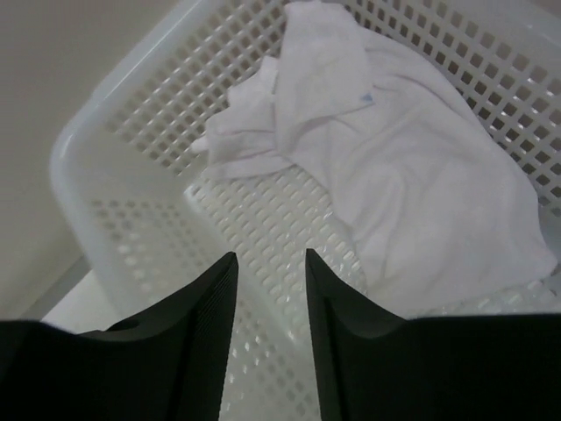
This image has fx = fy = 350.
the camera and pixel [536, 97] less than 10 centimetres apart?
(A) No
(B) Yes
A

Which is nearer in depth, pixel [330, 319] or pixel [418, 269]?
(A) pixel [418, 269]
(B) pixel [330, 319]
B

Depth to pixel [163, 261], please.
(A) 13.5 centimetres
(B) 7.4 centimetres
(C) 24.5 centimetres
C

